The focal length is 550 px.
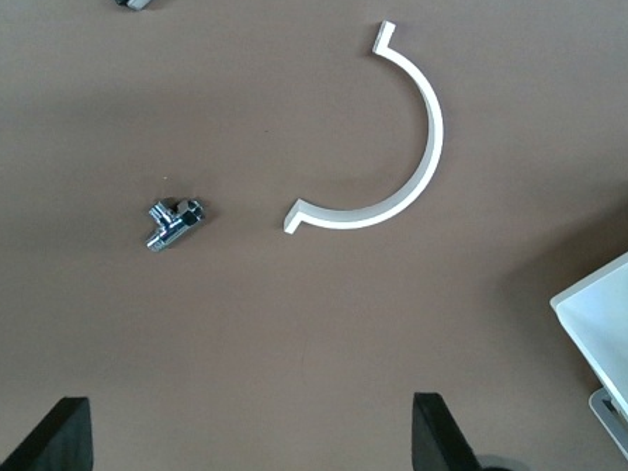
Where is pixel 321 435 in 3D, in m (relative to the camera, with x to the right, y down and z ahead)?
(0.007, 0.212, 0.594)

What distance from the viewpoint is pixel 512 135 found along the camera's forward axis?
46.9cm

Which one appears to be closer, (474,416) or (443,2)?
(443,2)

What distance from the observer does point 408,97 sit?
454 mm

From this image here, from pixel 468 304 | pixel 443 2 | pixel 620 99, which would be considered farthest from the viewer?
pixel 468 304

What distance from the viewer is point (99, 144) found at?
463 millimetres

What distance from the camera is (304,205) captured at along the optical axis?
18.99 inches

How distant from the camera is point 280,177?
18.85 inches

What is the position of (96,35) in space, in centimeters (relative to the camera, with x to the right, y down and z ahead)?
(-17.8, -16.3, 42.7)

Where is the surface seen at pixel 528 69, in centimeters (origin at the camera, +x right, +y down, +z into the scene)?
(17.7, -13.7, 44.7)

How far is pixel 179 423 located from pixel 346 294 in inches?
9.20

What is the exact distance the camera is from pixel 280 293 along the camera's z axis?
524mm

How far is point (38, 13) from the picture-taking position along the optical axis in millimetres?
419

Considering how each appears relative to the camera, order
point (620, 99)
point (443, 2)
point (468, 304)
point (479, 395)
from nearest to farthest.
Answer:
point (443, 2), point (620, 99), point (468, 304), point (479, 395)

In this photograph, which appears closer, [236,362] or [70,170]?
[70,170]

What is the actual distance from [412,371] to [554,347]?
0.141 m

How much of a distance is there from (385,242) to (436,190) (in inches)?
2.59

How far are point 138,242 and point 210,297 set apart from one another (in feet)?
0.281

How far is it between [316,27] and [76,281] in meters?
0.325

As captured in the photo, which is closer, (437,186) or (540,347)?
(437,186)

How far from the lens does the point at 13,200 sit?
18.97 inches

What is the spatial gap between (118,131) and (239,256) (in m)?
0.156

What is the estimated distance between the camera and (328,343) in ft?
1.799
